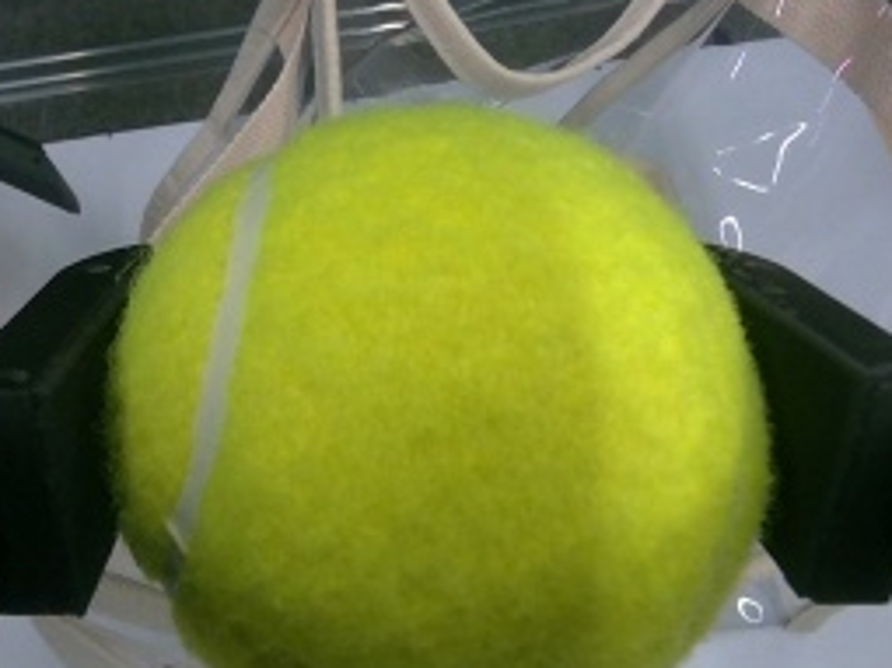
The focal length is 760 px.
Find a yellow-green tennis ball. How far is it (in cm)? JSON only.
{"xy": [442, 417], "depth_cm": 6.4}
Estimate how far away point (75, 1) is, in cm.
123.2
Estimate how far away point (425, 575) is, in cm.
6.4
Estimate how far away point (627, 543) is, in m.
0.064
